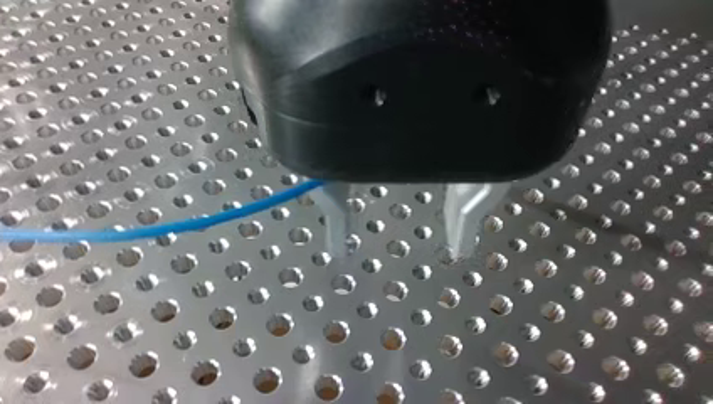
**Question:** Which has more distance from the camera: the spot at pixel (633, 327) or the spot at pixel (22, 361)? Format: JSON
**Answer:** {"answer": "spot at pixel (633, 327)"}

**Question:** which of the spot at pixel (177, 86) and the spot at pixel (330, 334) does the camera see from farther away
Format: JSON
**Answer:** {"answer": "spot at pixel (177, 86)"}

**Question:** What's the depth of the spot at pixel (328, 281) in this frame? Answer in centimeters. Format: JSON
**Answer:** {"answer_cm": 19.3}

